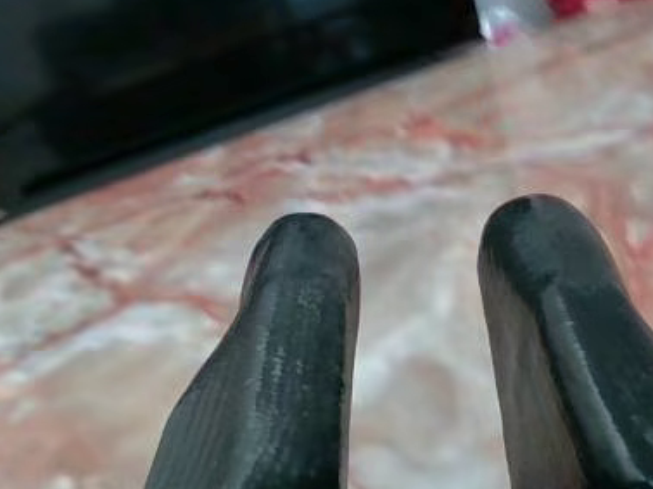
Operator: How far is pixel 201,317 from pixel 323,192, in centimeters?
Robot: Close to 17.6 cm.
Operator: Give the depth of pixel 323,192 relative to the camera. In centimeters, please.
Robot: That's 60.1 cm.
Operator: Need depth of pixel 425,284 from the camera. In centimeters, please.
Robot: Close to 42.0 cm.
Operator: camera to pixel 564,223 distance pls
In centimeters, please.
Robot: That's 8.9 cm.
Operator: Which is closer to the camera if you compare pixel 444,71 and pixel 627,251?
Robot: Pixel 627,251, I think.
